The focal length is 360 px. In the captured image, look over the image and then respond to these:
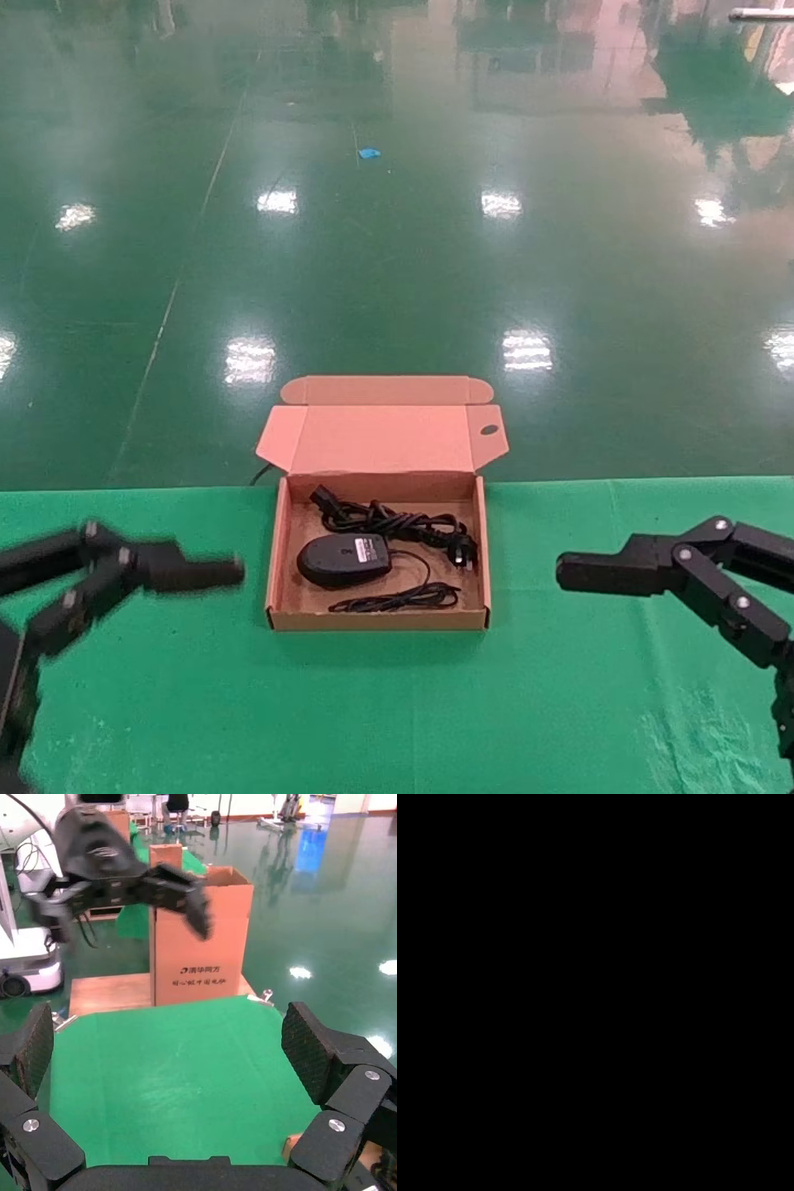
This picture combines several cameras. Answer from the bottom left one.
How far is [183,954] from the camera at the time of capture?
1.494 metres

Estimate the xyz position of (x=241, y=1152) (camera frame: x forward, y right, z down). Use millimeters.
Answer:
(624, 70, 272)

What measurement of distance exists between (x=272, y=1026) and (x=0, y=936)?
5.393 ft

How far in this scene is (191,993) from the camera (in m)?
1.608

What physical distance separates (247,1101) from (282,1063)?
137 millimetres

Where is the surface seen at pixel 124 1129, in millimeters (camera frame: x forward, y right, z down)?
(637, -134, 250)

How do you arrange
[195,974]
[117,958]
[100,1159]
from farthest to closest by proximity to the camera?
[117,958] → [195,974] → [100,1159]

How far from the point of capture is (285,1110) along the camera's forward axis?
70.8 centimetres

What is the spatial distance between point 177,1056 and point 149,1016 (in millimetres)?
164

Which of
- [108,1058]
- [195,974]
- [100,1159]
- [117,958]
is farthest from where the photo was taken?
[117,958]

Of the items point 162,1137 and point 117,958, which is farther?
point 117,958

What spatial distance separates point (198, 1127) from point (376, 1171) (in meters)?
0.293

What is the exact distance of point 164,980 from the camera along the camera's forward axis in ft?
5.097

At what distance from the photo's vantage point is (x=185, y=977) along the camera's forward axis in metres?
1.554

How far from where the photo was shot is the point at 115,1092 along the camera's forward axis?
2.320 ft

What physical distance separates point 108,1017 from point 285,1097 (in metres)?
0.459

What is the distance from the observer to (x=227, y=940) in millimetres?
1475

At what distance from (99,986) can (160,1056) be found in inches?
54.89

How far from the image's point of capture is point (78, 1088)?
705 mm

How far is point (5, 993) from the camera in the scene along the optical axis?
1.968 meters

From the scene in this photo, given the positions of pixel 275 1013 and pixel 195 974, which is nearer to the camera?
pixel 275 1013

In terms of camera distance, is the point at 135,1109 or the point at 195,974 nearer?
the point at 135,1109

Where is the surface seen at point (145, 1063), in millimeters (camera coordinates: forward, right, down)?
(779, -116, 156)
